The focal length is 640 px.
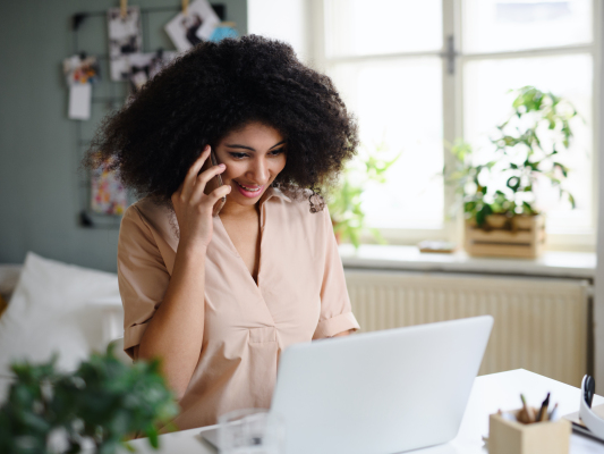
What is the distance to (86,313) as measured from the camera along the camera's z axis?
2.55m

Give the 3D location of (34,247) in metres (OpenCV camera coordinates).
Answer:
(-1.26, 0.10, 3.03)

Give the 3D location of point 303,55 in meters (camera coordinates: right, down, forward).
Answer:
(0.01, -0.77, 2.85)

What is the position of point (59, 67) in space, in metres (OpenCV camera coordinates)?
(-1.09, -0.72, 2.88)

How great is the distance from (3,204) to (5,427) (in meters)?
2.74

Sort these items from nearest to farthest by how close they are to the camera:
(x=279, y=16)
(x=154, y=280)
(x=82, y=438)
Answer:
1. (x=82, y=438)
2. (x=154, y=280)
3. (x=279, y=16)

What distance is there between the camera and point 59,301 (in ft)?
8.51

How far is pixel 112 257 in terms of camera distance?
289 centimetres

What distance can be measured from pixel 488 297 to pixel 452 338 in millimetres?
1554

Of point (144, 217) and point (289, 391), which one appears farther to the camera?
point (144, 217)

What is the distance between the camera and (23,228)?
119 inches

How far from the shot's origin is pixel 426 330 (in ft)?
2.83

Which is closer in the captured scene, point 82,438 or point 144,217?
point 82,438

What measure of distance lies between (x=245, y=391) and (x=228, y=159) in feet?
1.54

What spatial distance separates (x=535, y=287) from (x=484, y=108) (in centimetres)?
83

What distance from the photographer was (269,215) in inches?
57.1

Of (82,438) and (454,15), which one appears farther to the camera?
(454,15)

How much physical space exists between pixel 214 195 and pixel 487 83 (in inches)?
71.5

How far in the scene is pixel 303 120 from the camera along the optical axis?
1.34 m

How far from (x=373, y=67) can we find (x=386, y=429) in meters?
2.21

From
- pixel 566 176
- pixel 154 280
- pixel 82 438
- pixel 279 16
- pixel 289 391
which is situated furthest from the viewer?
pixel 279 16

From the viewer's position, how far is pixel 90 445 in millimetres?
1132

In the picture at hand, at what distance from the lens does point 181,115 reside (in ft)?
4.22
